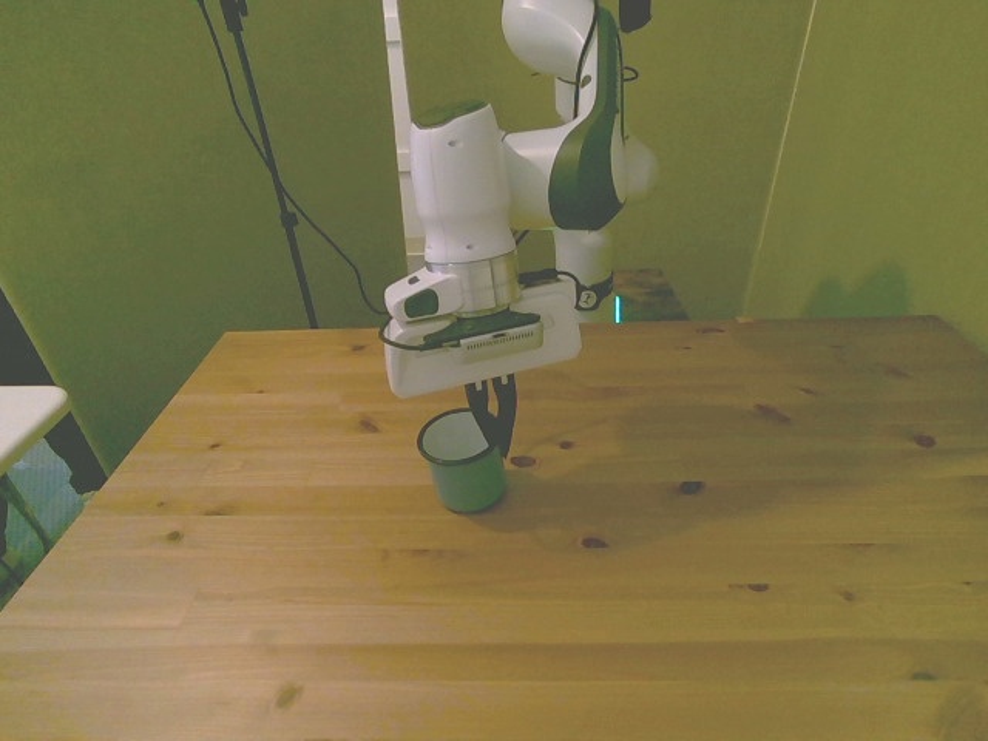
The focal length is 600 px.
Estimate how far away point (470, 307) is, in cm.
55.1
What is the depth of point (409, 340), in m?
0.568
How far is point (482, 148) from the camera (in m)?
0.508
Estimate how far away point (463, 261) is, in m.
0.547
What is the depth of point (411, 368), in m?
0.579
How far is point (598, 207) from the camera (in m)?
0.555
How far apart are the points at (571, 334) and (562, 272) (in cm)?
6.3
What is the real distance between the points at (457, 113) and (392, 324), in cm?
19.5
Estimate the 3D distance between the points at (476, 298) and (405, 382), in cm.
10.8
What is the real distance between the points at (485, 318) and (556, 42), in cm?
31.6
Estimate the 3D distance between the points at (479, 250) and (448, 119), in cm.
11.0
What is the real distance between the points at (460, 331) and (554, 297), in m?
0.099
